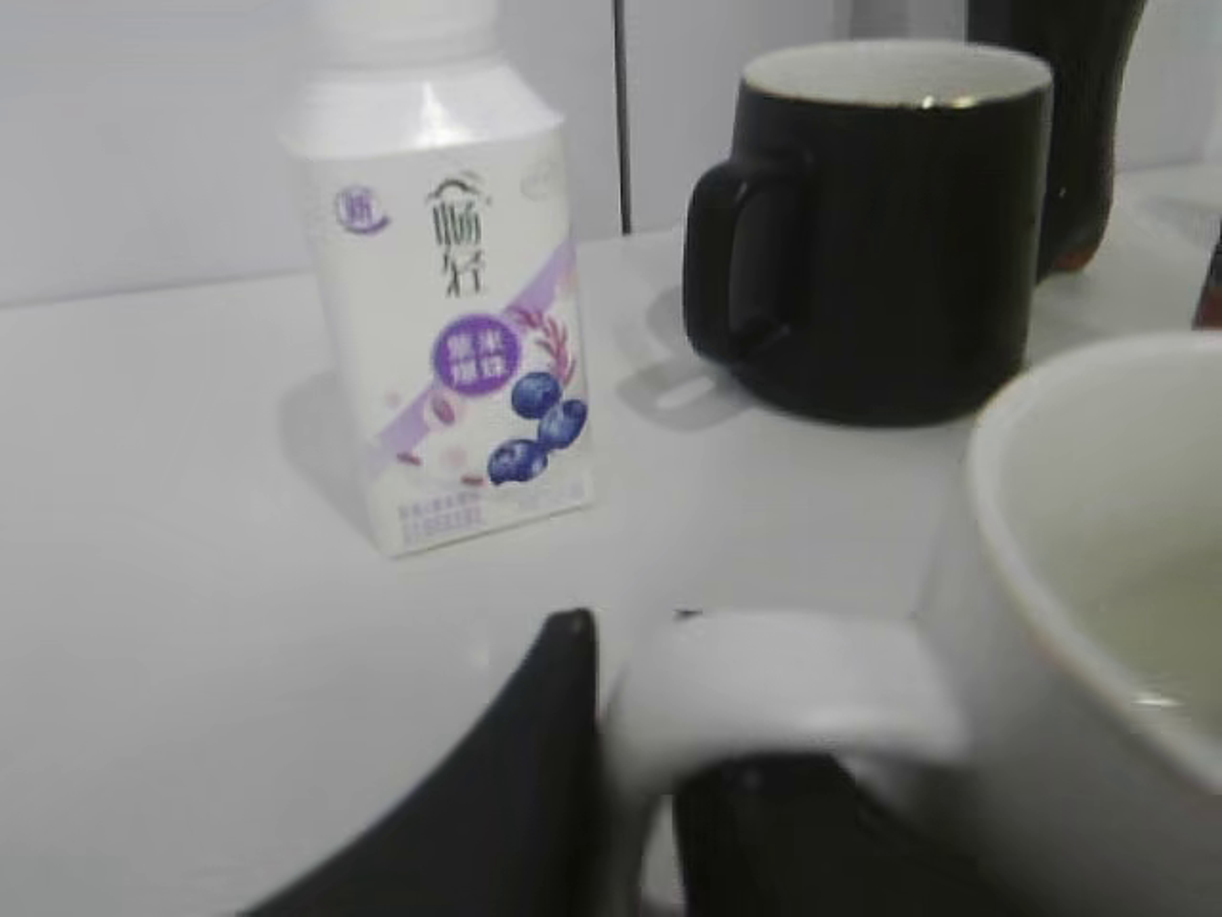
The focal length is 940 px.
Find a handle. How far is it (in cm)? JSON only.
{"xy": [732, 182], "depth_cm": 22.5}
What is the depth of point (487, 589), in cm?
20.5
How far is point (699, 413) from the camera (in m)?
0.267
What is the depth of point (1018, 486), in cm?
9.5
